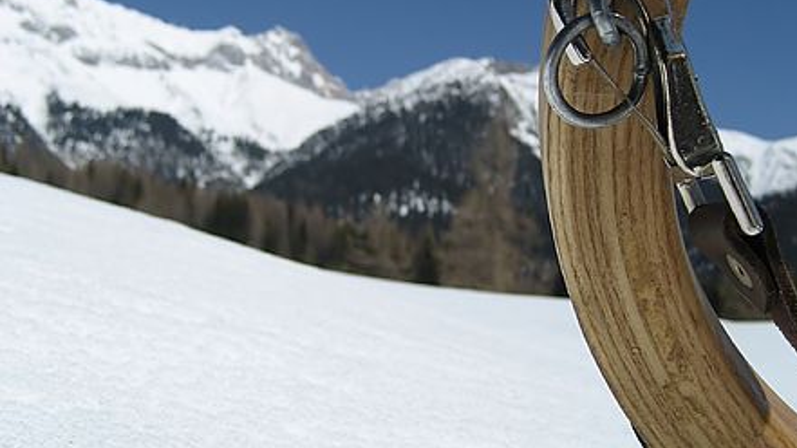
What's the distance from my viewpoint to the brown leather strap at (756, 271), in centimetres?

Estimated at 43.7 centimetres.

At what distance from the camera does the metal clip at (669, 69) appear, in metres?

Its depth is about 0.423 metres.

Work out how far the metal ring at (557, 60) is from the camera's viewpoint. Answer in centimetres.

The metal ring at (557, 60) sits about 42.2 centimetres away.

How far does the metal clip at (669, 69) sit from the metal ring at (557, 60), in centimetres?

2.7 centimetres

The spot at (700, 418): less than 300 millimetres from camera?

no

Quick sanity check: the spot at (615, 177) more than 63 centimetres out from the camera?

no

